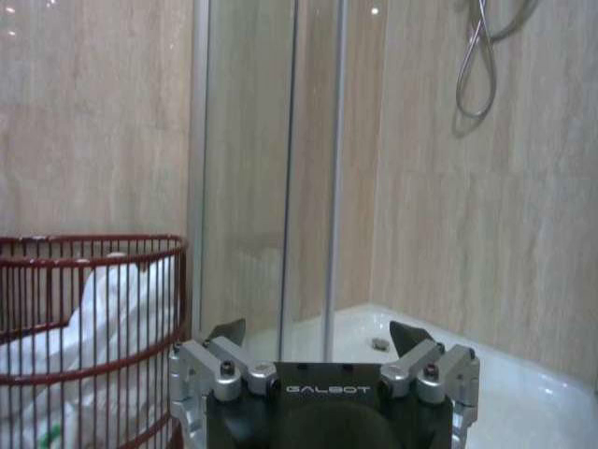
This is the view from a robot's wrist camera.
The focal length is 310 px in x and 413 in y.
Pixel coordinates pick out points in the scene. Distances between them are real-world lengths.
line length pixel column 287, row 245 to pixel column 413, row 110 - 854 mm
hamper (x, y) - column 83, row 319
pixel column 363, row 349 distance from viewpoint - 1043 mm
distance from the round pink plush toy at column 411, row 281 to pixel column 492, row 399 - not visible
